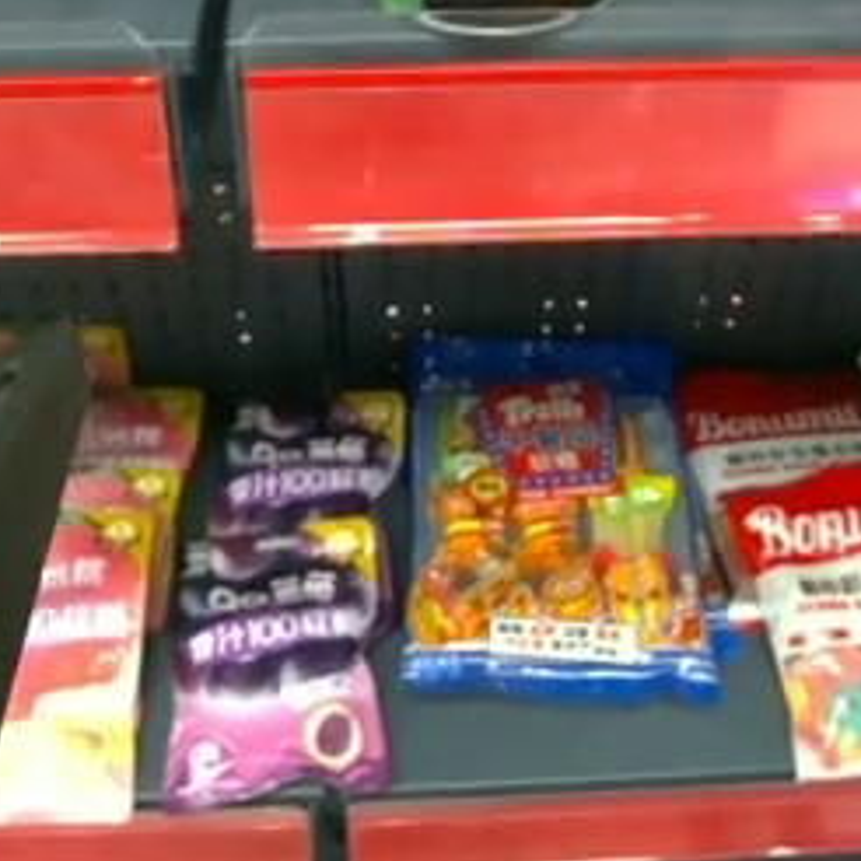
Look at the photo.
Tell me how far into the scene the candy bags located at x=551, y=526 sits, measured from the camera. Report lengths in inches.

~24.2 in

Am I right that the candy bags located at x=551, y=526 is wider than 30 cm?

no

